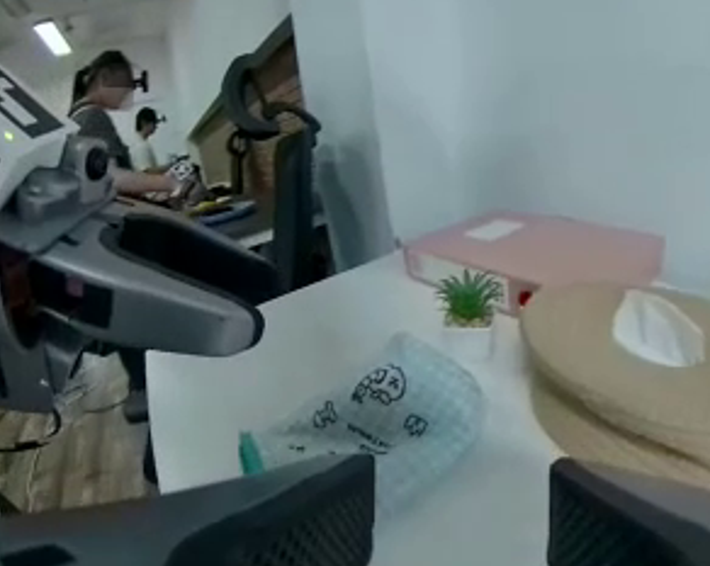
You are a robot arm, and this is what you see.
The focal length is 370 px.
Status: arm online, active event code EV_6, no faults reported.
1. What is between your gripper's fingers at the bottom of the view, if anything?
Nothing is held between the gripper's fingers.
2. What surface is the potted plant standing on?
A white table
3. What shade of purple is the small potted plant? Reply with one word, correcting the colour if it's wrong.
Green
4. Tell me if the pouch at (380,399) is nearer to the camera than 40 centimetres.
Yes
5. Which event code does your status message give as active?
The active event code is EV_6.
